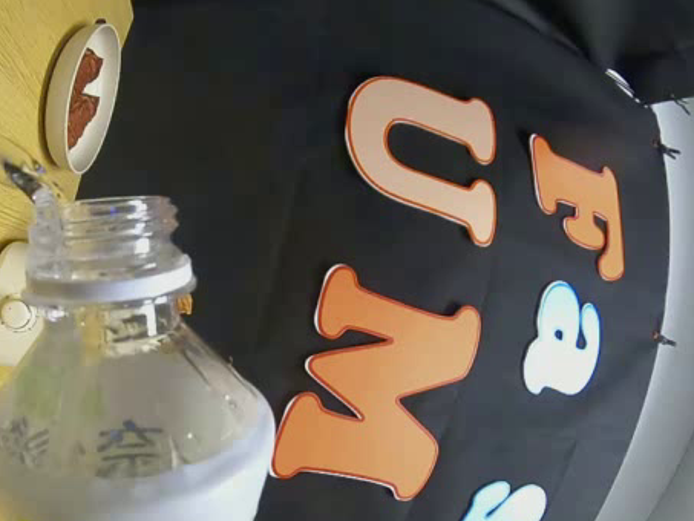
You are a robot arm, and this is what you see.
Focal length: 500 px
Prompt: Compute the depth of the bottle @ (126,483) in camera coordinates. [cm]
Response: 6.5

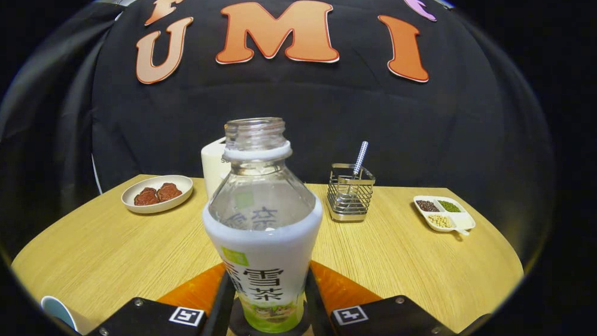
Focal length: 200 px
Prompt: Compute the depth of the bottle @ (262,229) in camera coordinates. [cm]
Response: 7.5

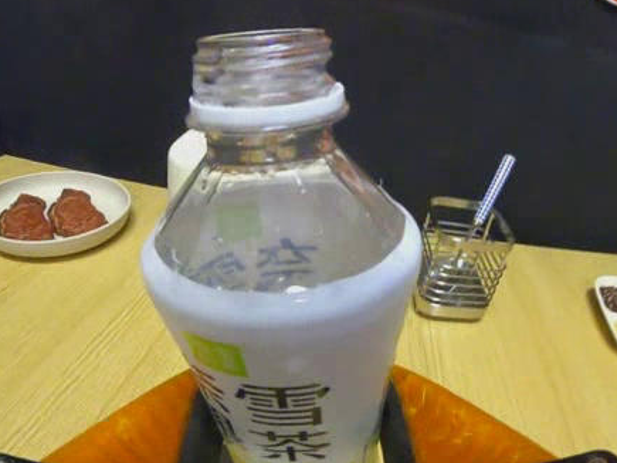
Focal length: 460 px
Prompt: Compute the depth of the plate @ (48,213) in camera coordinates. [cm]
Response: 51.6

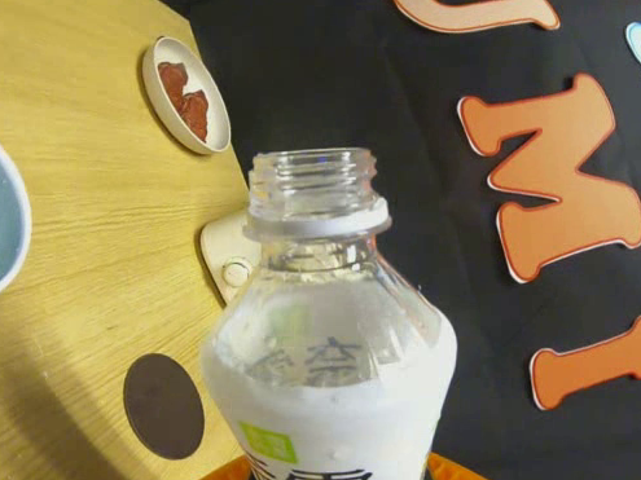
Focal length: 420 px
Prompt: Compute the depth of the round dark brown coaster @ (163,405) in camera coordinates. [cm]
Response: 33.4

